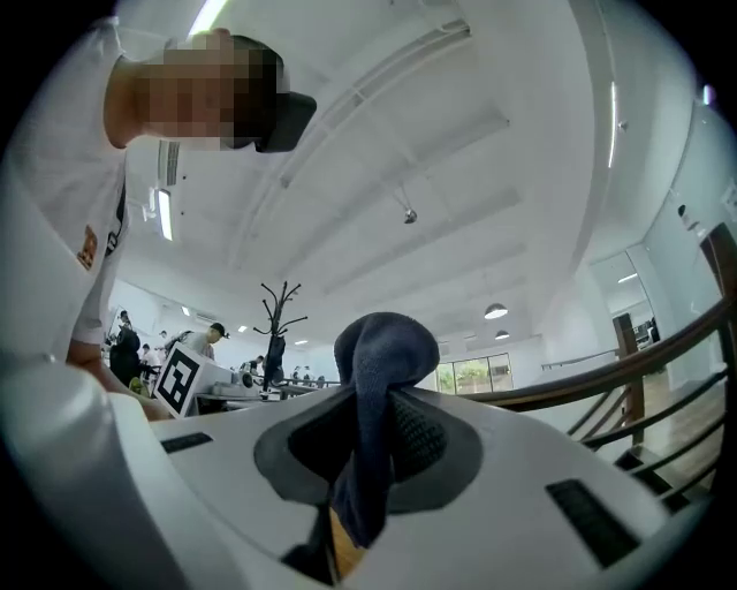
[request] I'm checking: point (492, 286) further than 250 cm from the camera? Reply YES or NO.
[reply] YES
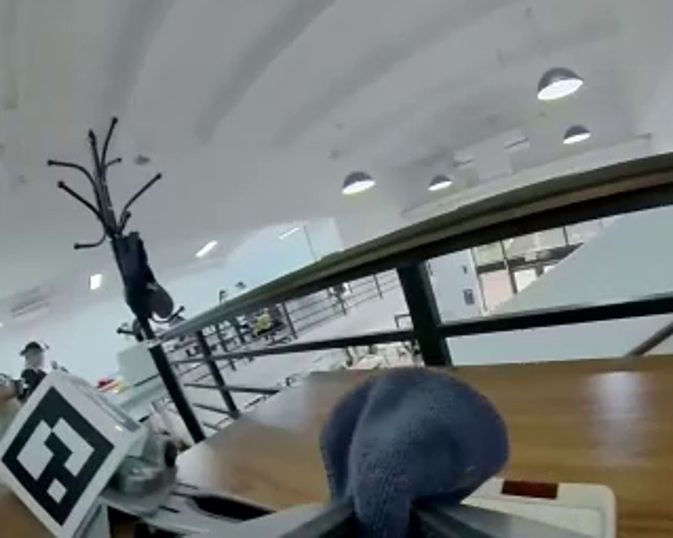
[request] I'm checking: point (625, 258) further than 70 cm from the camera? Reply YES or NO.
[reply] YES
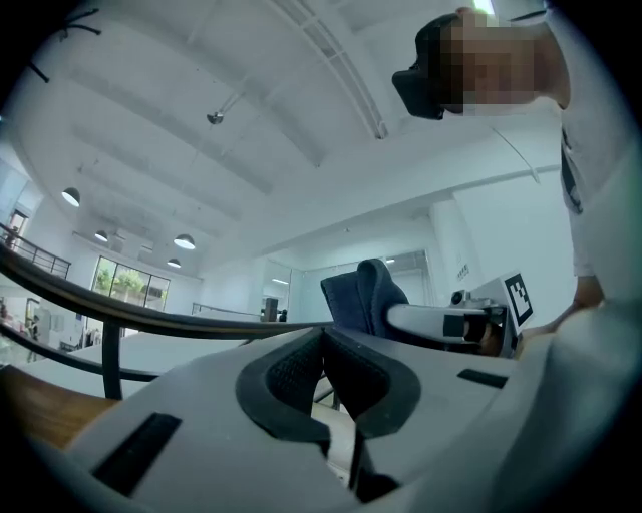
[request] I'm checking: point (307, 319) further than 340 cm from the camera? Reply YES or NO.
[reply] YES
